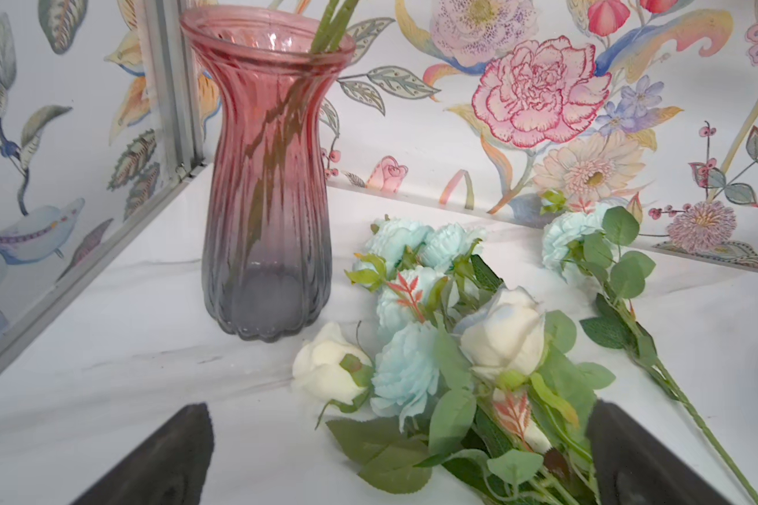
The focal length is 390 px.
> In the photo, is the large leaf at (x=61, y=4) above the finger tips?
Yes.
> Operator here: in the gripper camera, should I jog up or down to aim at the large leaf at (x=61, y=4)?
Nudge it up.
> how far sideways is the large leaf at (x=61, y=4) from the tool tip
It comes to 11.4in to the left.
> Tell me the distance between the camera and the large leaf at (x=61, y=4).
Roughly 13.1in.
